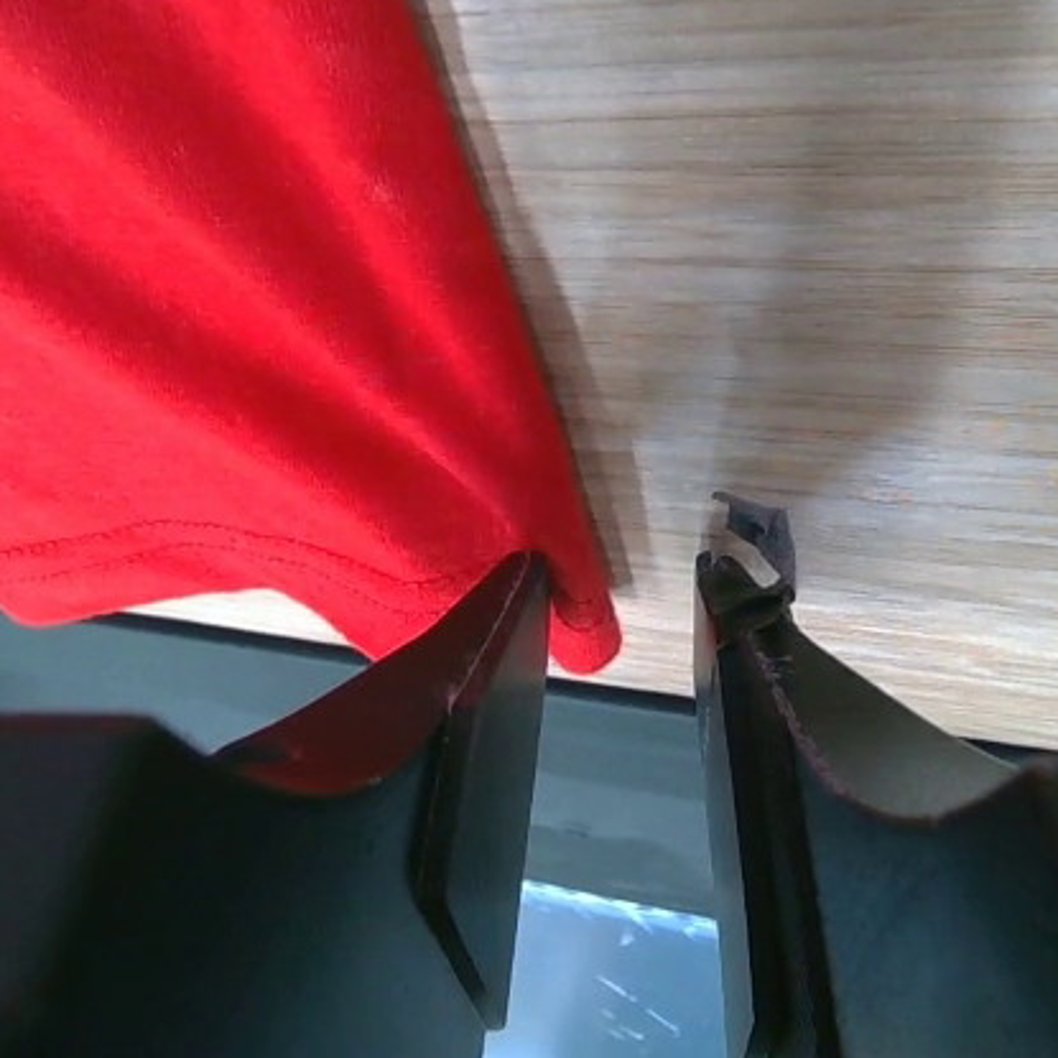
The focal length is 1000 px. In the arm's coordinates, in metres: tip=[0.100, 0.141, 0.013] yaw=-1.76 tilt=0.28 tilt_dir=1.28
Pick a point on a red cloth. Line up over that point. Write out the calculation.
Red cloth: at (169, 325)
Spot straight below the gripper: (627, 543)
Gap right in the image ~ -0.061 m
Gap up in the image ~ 0.036 m
Image right, in the arm's axes = (cos(yaw), sin(yaw)) = (cos(-1.76), sin(-1.76)) = (-0.188, -0.982)
Image up, in the arm's axes = (-sin(yaw), cos(yaw)) = (0.982, -0.188)
Move = gap right * image right + gap up * image up = -0.061 * (-0.188, -0.982) + 0.036 * (0.982, -0.188) = (0.047, 0.053) m
New position = tip + move = (0.100, 0.141) + (0.047, 0.053) = (0.147, 0.194) m
Length of the move = sqrt(0.047**2 + 0.053**2) = 0.071 m
Lined up before the move (within 0.02 m)? 0.071 >= 0.02, so no
